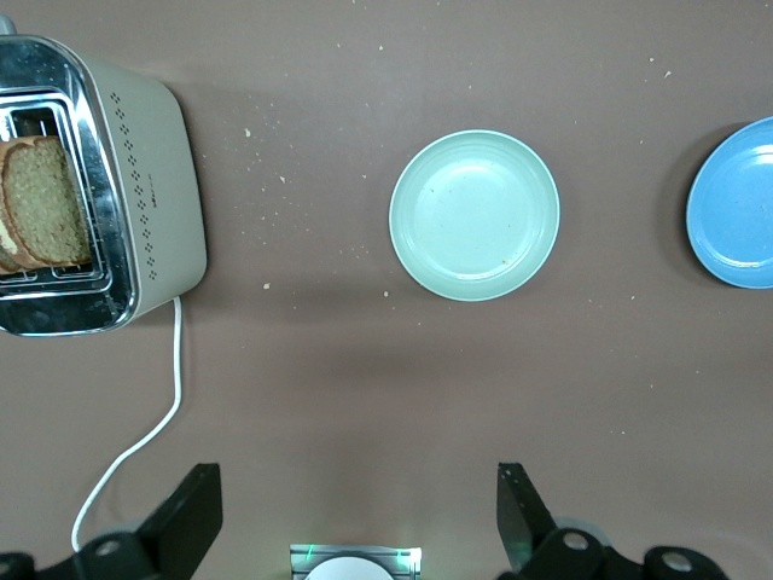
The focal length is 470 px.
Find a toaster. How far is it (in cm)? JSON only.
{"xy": [152, 193], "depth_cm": 44.6}
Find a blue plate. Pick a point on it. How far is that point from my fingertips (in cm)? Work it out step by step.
Where the fingertips would meet: pixel (361, 472), depth ≈ 16.4 cm
Blue plate: pixel (737, 206), depth ≈ 54.9 cm
Ahead = object depth − fingertip depth = 54.9 − 16.4 = 38.5 cm
Right of the fingertips ≈ 42.1 cm
Down from the fingertips ≈ -16.8 cm
Straight-line distance = √(ahead² + right² + down²) = √(38.5² + 42.1² + (-16.8)²) = 59.5 cm
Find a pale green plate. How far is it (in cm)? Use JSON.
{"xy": [474, 215], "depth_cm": 56.1}
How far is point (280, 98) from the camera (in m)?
0.537
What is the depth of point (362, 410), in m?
0.635
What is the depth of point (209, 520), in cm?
14.2
